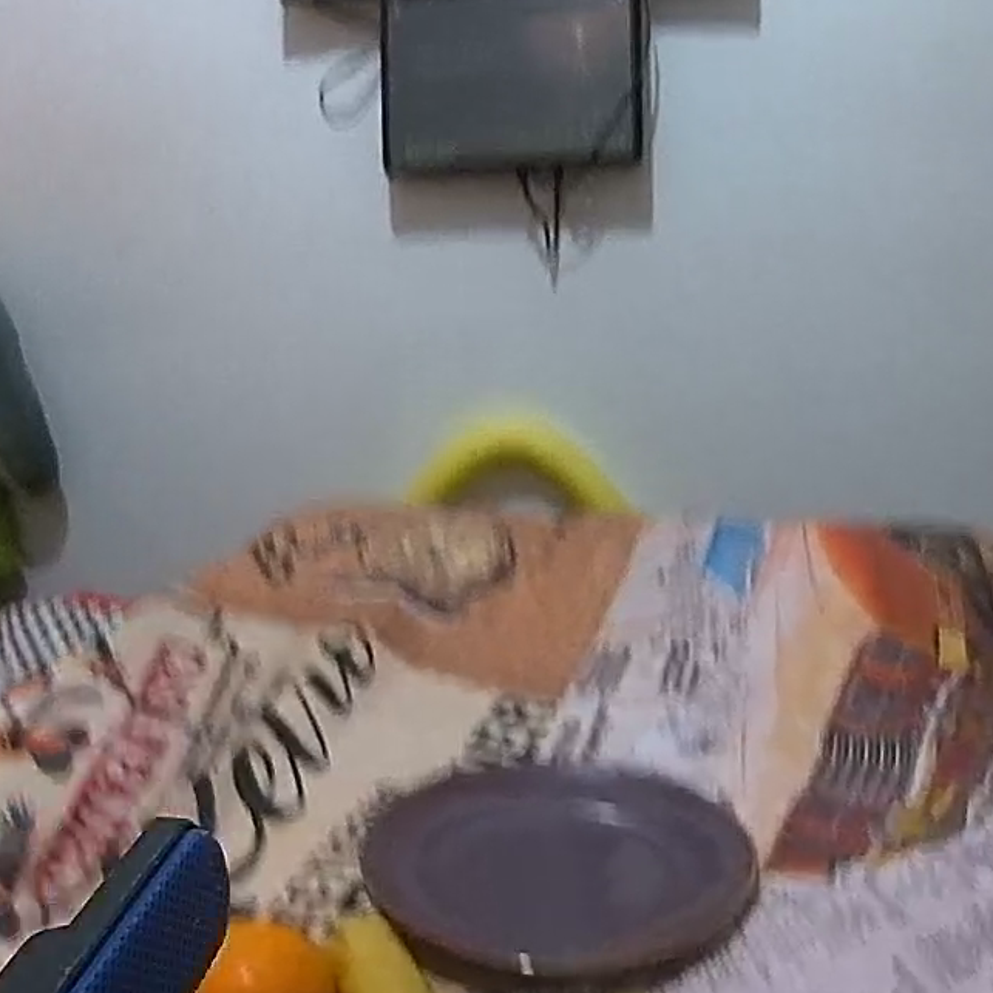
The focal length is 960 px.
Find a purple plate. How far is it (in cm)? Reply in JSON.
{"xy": [586, 873], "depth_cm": 45.8}
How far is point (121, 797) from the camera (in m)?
0.48
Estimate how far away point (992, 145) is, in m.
1.32
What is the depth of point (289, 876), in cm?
44.4
